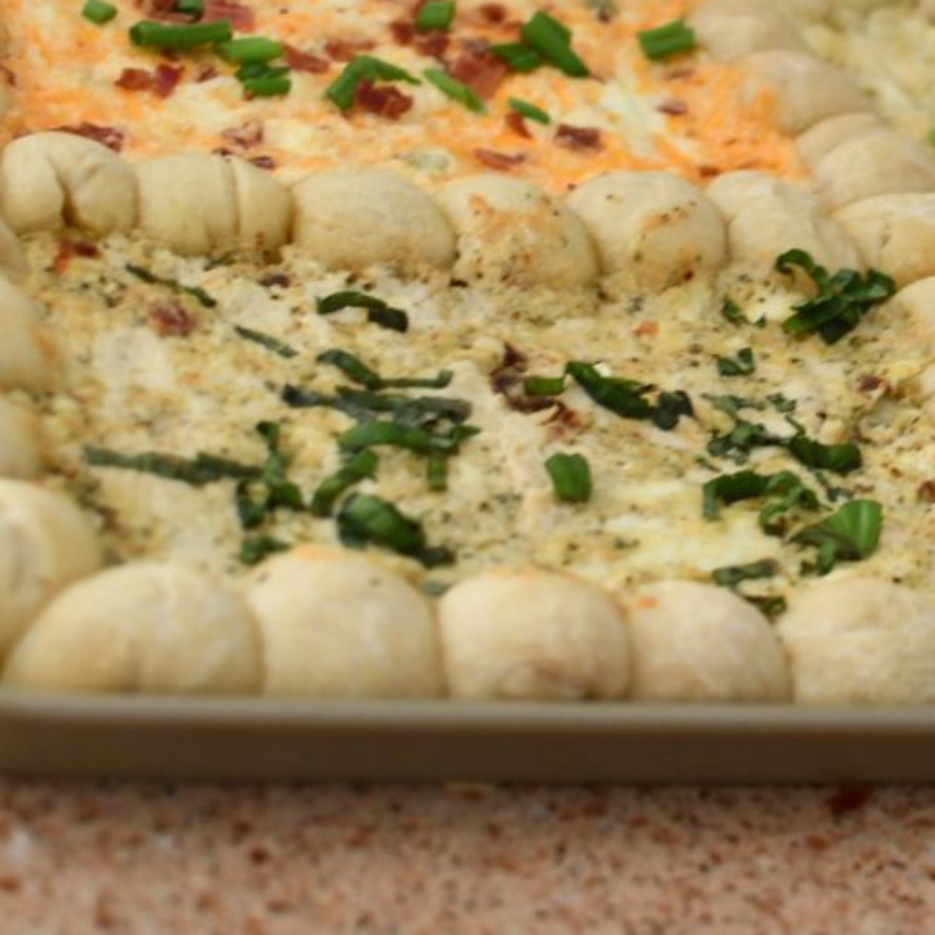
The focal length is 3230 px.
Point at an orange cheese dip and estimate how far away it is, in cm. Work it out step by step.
Location: (358, 24)
Edge pixels: (2, 19), (766, 110)
Span in the image = √((766 - 2)² + (110 - 19)²) = 769 px
Physical span ≈ 20.2 cm
Depth = focal length × physical span / span in the image = 3230 × 20.2 / 769 = 84.8 cm
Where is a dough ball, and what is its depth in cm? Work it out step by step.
Location: (141, 636)
Edge pixels: (13, 649), (260, 630)
Span in the image = √((260 - 13)² + (649 - 630)²) = 248 px
Physical span ≈ 5.0 cm
Depth = focal length × physical span / span in the image = 3230 × 5.0 / 248 = 65.1 cm
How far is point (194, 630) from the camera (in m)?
0.664
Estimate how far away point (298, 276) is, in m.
0.774
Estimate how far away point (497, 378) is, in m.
0.762
